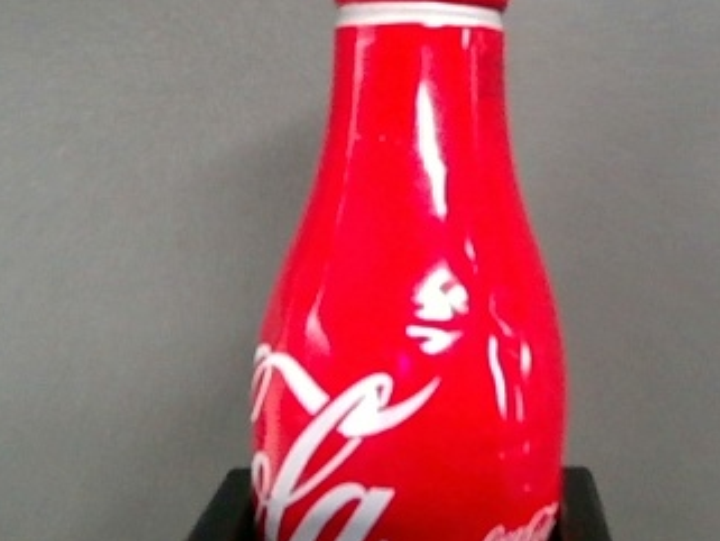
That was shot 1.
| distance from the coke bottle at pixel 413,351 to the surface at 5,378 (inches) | 6.9 |
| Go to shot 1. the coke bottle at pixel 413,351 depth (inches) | 4.7 |
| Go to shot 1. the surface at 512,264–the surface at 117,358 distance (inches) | 6.4 |
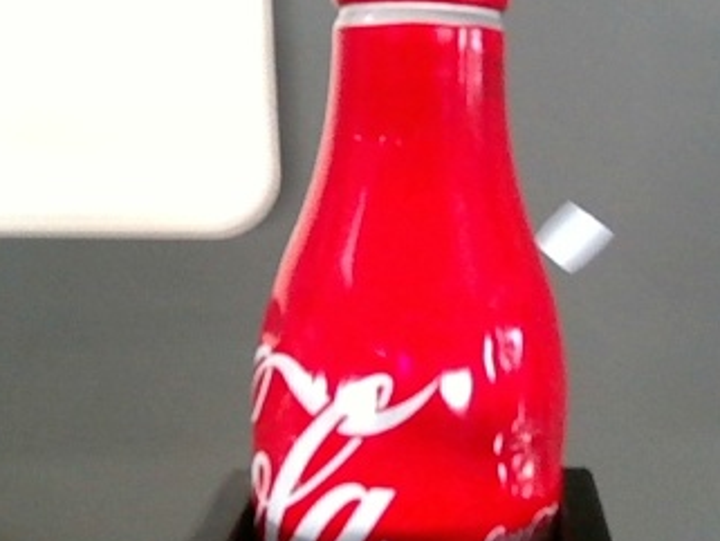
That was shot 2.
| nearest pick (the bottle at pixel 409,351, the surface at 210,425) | bottle at pixel 409,351 |
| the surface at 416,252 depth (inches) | 4.9 |
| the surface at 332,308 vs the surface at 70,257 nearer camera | surface at 332,308 |
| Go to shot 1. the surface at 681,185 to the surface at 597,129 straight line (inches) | 1.2 |
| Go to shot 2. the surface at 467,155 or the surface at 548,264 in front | surface at 467,155 |
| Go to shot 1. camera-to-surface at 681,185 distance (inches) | 9.9 |
